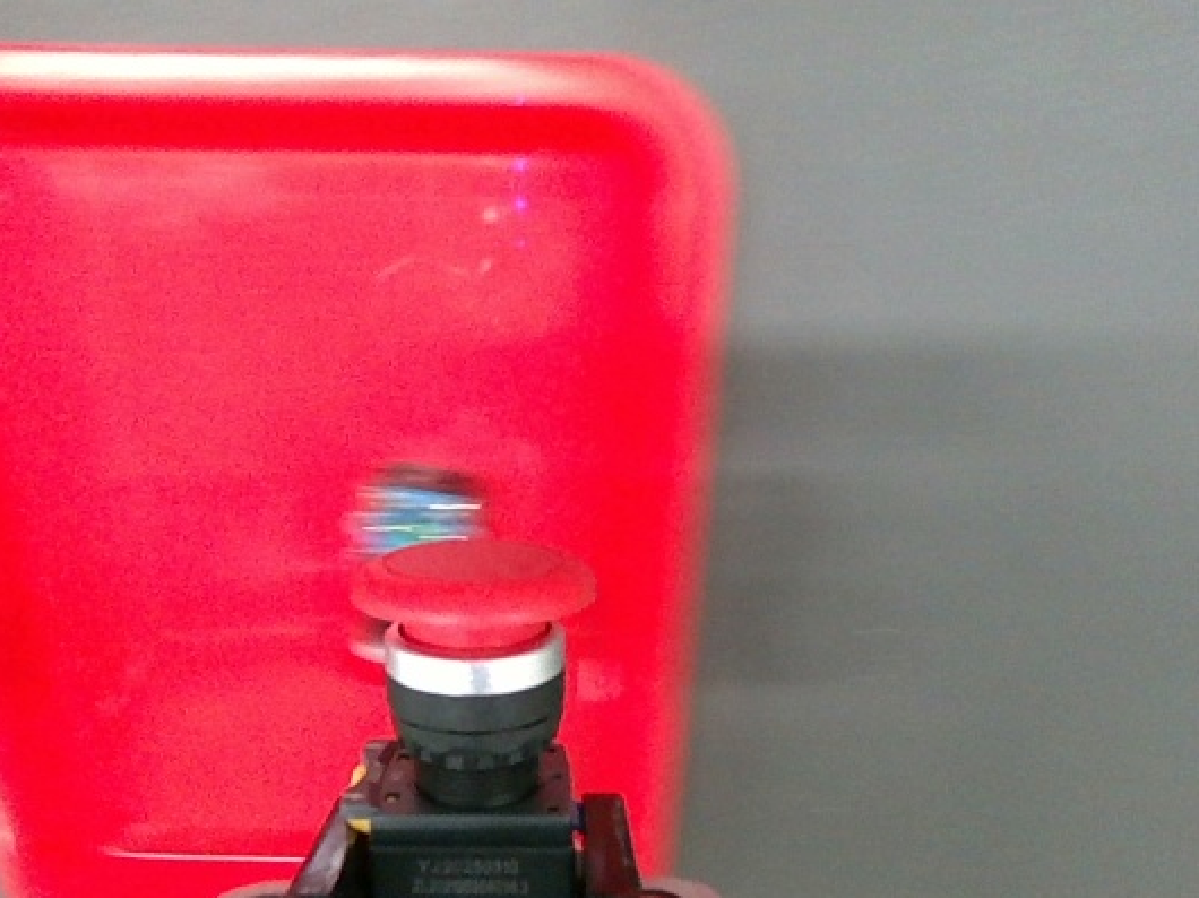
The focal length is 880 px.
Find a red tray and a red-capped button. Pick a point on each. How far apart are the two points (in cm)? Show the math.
Red tray: at (154, 297), depth ~ 28.8 cm
Red-capped button: at (462, 596), depth ~ 14.4 cm
Offset across the image ~ 14.6 cm
Depth offset = 28.8 - 14.4 = 14.4 cm
Total distance = sqrt(offset across the image**2 + depth offset**2) = sqrt(14.6**2 + 14.4**2) = 20.5 cm
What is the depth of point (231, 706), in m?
0.350
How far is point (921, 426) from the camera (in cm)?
30.4
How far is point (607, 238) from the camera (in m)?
0.279
